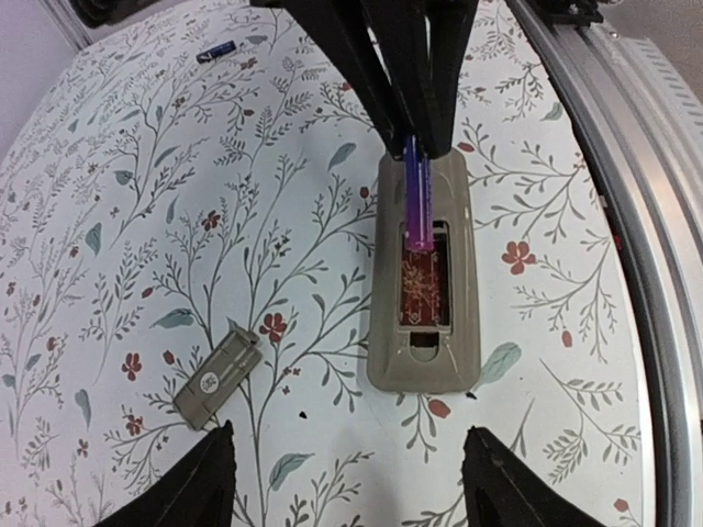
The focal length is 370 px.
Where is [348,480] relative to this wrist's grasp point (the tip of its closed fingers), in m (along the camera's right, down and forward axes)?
(0.000, 0.047, 0.053)

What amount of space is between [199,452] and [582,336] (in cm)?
16.8

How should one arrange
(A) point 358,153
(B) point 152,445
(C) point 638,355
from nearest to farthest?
(C) point 638,355 → (B) point 152,445 → (A) point 358,153

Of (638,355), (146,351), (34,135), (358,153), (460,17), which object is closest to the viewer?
(460,17)

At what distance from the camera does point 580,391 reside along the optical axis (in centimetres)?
14.3

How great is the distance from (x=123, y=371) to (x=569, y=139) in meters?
0.316

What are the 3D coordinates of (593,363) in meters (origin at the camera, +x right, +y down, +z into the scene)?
(0.116, 0.050, 0.147)

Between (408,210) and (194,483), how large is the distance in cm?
10.7

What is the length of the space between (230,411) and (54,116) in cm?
50.6

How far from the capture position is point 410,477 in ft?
0.469

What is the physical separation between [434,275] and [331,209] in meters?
0.077

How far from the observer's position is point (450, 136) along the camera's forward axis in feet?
0.443

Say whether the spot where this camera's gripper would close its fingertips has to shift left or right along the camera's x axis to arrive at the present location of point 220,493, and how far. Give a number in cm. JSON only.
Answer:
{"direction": "left", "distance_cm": 3.4}

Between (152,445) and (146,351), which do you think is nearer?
(152,445)

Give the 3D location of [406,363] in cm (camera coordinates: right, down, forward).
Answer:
(2.4, 4.3, 14.6)

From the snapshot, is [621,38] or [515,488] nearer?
[515,488]

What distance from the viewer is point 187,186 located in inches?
9.84

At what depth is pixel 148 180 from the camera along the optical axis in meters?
0.264

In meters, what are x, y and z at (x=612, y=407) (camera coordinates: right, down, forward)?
(0.123, 0.070, 0.135)

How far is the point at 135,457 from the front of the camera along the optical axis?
0.546 ft

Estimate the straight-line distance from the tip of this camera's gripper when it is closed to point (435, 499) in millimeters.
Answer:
77

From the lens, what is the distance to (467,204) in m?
0.179

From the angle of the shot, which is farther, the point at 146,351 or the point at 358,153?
the point at 358,153

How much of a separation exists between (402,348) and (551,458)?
87mm

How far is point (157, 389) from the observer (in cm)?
18.3

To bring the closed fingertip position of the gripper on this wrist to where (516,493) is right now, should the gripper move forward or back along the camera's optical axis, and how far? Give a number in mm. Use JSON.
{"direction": "back", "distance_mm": 35}

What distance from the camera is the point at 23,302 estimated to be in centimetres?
24.0
